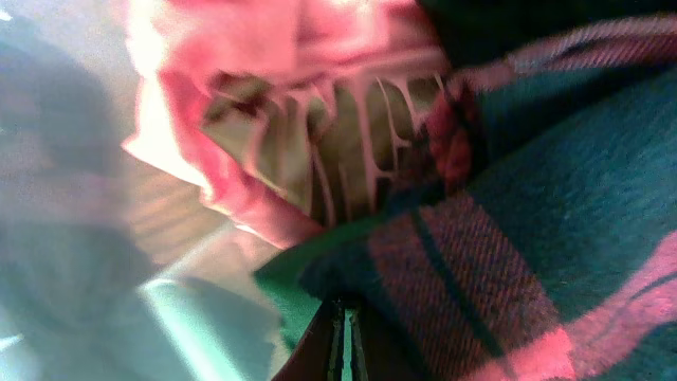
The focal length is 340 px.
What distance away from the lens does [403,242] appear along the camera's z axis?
82mm

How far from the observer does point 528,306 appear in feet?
0.227

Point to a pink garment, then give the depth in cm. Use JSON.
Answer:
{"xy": [264, 116], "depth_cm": 11.8}

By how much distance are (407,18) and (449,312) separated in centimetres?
10.9

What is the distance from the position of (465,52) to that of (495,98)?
0.166ft

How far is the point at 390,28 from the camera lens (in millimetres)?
130

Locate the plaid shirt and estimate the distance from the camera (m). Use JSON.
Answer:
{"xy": [529, 243], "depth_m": 0.071}

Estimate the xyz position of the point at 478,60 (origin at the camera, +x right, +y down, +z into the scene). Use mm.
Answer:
(52, -49, 130)

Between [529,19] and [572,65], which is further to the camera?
[529,19]

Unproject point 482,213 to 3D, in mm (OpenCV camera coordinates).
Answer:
(32, 5, 78)

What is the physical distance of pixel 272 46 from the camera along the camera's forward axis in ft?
0.368

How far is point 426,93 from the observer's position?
13.3cm

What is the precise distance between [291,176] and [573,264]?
88mm

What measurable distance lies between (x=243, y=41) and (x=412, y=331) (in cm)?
9.8

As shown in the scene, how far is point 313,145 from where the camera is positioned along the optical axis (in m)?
0.126

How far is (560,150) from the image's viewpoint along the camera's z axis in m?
0.075

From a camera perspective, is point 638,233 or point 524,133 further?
point 524,133

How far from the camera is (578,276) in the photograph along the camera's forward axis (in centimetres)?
6.9

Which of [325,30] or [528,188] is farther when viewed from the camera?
[325,30]

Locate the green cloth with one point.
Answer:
(291, 286)
